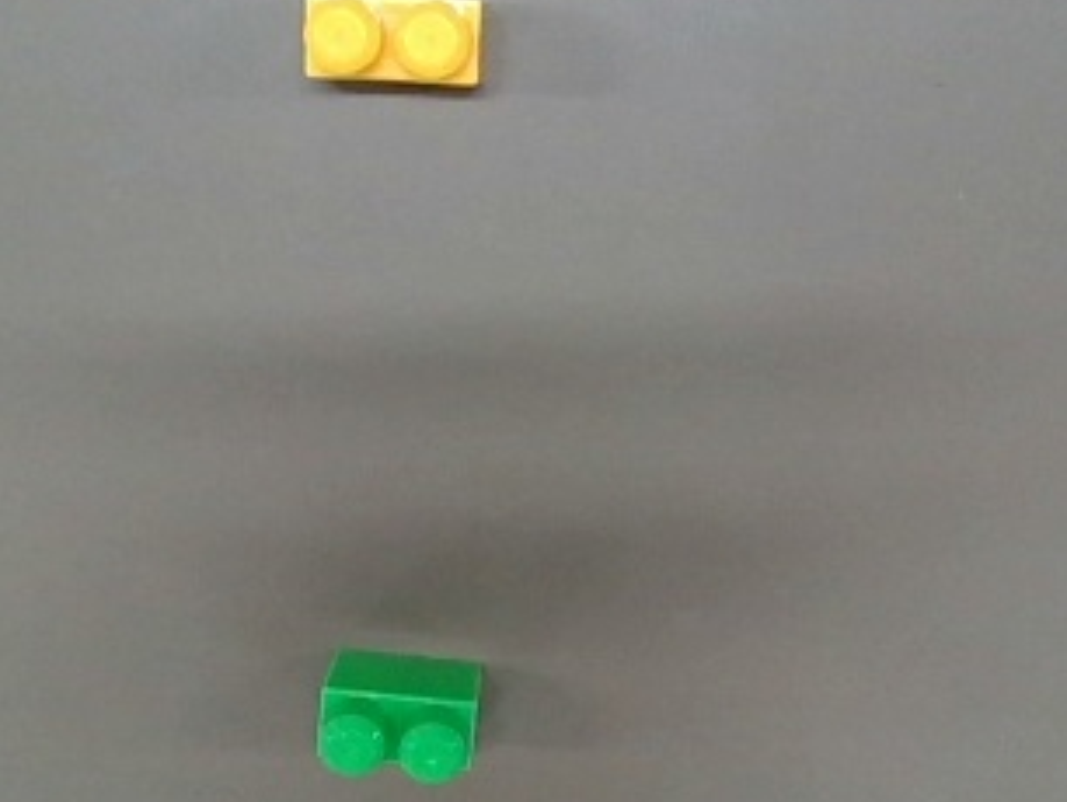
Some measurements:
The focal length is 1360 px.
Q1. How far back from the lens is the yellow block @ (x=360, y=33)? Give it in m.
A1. About 0.476 metres.

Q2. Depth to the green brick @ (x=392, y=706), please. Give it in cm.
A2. Somewhere near 53.9 centimetres.

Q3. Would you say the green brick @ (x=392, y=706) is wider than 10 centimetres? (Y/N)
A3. N

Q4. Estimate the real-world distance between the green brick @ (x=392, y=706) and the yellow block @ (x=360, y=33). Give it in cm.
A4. 26.1 centimetres

